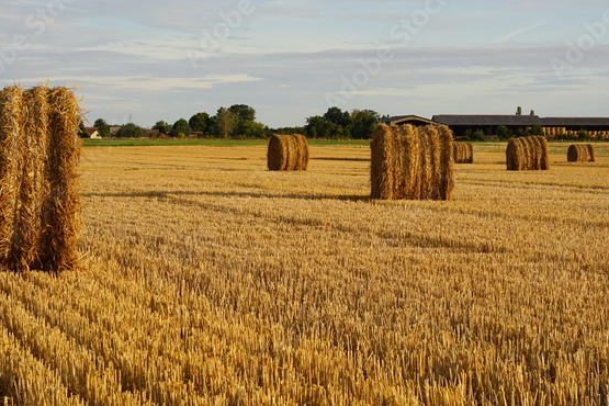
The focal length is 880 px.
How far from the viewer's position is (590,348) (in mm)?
6134

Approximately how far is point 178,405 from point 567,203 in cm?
1557

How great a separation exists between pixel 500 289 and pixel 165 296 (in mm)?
3196

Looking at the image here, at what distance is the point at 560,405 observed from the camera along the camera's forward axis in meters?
4.92

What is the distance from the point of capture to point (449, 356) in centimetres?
596

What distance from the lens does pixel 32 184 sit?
10.1m

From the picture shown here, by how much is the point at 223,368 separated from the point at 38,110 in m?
5.59

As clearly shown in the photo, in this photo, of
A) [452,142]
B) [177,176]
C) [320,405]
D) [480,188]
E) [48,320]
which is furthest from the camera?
[177,176]

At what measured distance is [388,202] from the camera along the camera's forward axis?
1896cm

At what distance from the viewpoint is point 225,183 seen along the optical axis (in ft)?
84.9

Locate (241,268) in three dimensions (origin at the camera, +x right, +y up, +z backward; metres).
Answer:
(-0.71, -0.74, -9.91)

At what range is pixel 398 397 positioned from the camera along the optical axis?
492 cm

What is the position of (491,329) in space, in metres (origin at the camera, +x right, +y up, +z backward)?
(1.45, -0.99, -6.80)

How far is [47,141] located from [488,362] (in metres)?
6.39

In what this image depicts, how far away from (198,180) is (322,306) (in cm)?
2054

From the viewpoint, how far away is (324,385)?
534 centimetres

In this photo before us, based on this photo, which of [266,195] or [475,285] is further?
[266,195]

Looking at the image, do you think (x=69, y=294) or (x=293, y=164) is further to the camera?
(x=293, y=164)

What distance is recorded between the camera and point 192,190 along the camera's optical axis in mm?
22981

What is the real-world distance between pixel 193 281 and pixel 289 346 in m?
3.11

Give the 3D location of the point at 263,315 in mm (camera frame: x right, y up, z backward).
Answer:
(-341, -947, -7369)

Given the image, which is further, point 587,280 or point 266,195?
point 266,195

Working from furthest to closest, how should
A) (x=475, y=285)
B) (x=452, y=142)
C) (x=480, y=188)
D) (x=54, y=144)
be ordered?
(x=480, y=188), (x=452, y=142), (x=54, y=144), (x=475, y=285)
